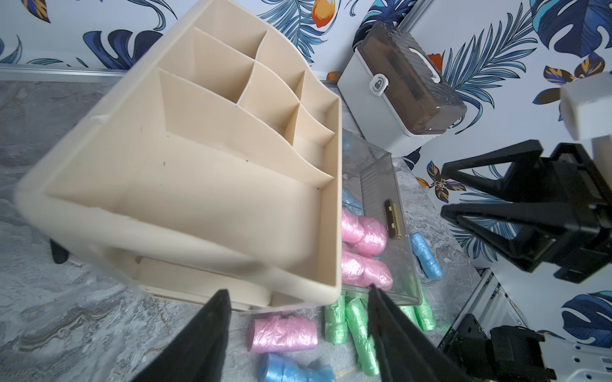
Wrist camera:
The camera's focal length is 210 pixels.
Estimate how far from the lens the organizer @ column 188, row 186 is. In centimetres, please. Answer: 14.9 centimetres
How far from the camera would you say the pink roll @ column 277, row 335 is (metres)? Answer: 0.317 metres
